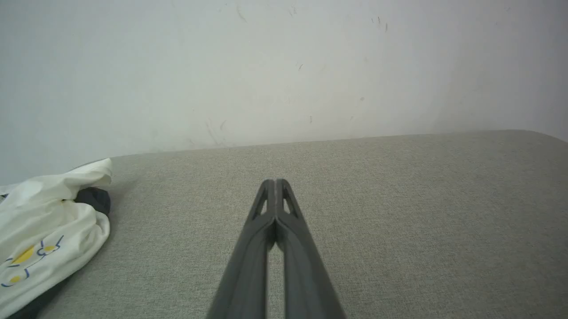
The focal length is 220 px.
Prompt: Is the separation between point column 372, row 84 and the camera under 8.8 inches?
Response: no

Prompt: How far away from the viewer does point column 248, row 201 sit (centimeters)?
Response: Close to 29.8 centimeters.

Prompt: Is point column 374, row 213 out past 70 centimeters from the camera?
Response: no

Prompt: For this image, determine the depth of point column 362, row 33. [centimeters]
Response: The camera is 46.1 centimeters from point column 362, row 33.

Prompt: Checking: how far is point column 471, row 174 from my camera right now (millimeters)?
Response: Somewhere near 329 millimeters.

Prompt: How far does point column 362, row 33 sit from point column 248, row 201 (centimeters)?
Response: Roughly 41.8 centimeters in a straight line.

